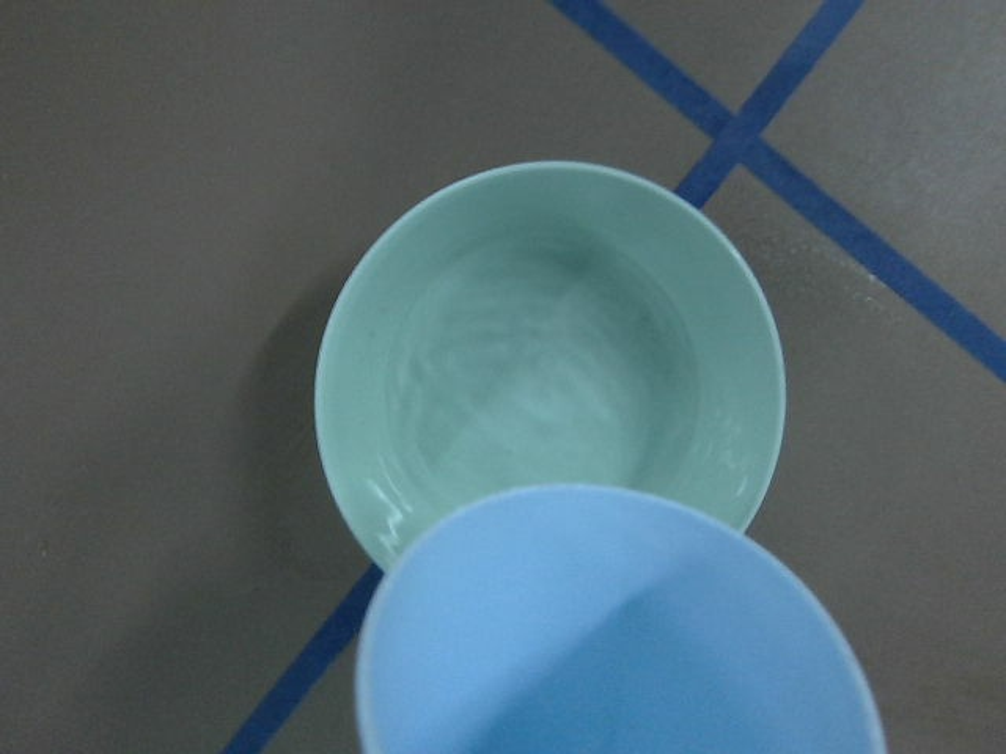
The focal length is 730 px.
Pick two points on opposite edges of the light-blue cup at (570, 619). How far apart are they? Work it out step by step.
Real size: about 8.7 cm
Edges: (367, 619), (830, 619)
Apparent size = 830 - 367 = 463 px
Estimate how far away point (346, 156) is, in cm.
22.4
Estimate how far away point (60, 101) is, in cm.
22.3
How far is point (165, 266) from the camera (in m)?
0.225
